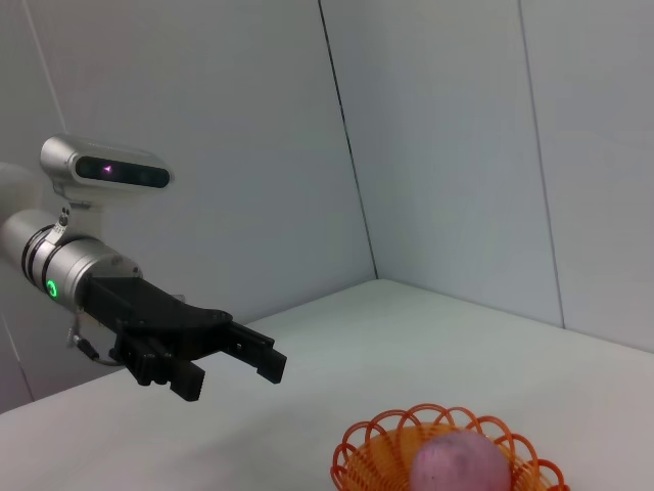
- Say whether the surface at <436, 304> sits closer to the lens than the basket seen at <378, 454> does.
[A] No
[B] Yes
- A
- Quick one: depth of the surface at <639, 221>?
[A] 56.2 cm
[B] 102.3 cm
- A
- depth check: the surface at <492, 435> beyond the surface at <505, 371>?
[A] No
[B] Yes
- A
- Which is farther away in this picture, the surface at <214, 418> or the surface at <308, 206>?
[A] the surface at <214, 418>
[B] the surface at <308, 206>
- B
